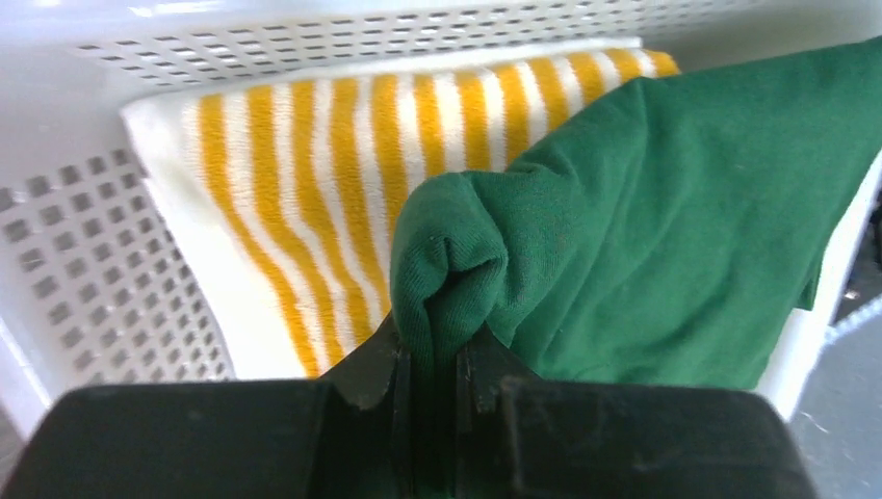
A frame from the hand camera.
For a person standing where the camera is and facing the same way, which hand, left or right, is farther from the green garment at (x=665, y=229)? Answer: left
To blur out the part of the green garment at (x=665, y=229) for privacy, which half of the image should I blur, left or right? Answer: right
